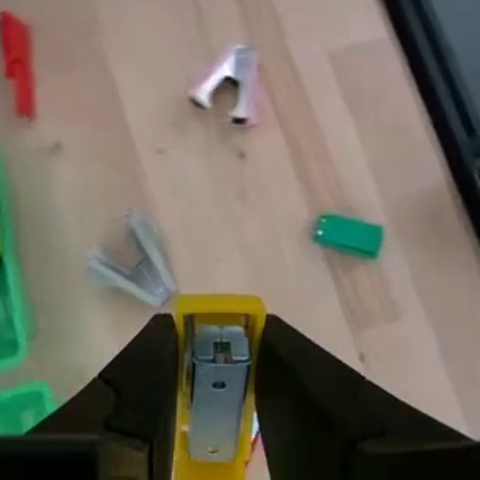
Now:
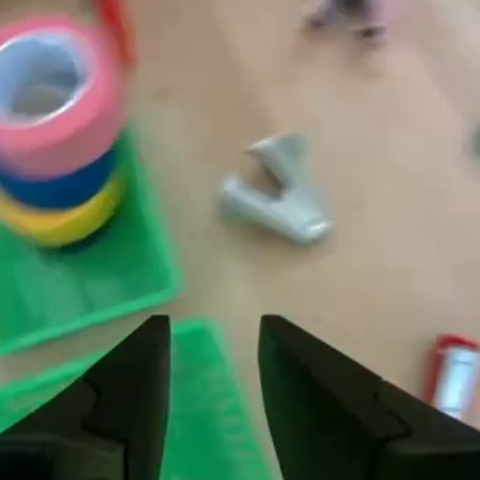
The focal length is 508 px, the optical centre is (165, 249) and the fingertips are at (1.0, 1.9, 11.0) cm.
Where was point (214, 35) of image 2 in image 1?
[109, 96]
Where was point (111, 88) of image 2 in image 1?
out of view
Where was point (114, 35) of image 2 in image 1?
[18, 88]
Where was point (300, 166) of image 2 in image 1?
[155, 244]
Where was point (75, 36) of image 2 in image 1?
out of view
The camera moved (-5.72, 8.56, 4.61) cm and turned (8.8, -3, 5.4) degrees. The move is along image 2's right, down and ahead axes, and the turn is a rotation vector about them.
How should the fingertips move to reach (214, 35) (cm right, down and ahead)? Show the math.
In image 1: (109, 96)
Lens distortion: small
Corrected for the turn = (109, 96) rotated by (-8.8, 3, -5.4) degrees = (127, 183)
Shift in y = 183 − 35 = 148 px
Pixels from centre = 183 − 249 = -66 px
Depth = (focal length × move down − pixels from centre × move ahead) ÷ shift = (508 × 8.56 − (-66) × 4.61) ÷ 148 = (4348.48 − (-304.26)) ÷ 148 = 4652.74 ÷ 148 = 31.4 cm
Right of the camera = (x − centre x) × depth ÷ focal length = (214 − 165) × 31.4 ÷ 508 = 3.0 cm
Down from the camera = (y − centre y) × depth ÷ focal length = (35 − 249) × 31.4 ÷ 508 = -13.2 cm
From the fingertips = (right, down, depth) − fingertips = (3.0, -13.2, 31.4) − (1.0, 1.9, 11.0) = (2.0, -15.1, 20.4) cm
If I closed now, would that point be between the fingertips? no
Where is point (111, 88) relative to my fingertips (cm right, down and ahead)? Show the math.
In image 1: out of view, so can't triangulate
Depth ≈ 19.2 cm
Right of the camera = (x − centre x) × depth ÷ focal length = (111 − 165) × 19.2 ÷ 508 = -2.0 cm
Down from the camera = (y − centre y) × depth ÷ focal length = (88 − 249) × 19.2 ÷ 508 = -6.1 cm
From the fingertips = (right, down, depth) − fingertips = (-2.0, -6.1, 19.2) − (1.0, 1.9, 11.0) = (-3.0, -8.0, 8.2) cm
If I closed now, would that point be between the fingertips? no
